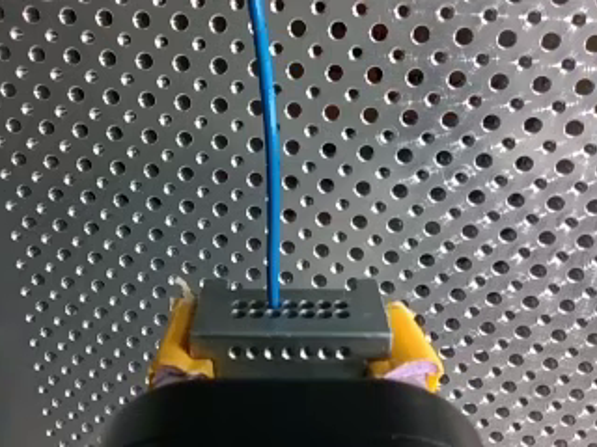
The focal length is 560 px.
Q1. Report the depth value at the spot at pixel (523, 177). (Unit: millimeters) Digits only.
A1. 299

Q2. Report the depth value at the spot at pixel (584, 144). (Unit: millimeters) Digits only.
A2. 290

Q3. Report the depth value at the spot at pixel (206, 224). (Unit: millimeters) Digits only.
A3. 333

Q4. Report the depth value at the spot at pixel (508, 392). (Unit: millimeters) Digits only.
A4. 352

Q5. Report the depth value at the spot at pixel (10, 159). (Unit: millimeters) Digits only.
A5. 328

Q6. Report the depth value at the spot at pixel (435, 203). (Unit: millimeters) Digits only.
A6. 310

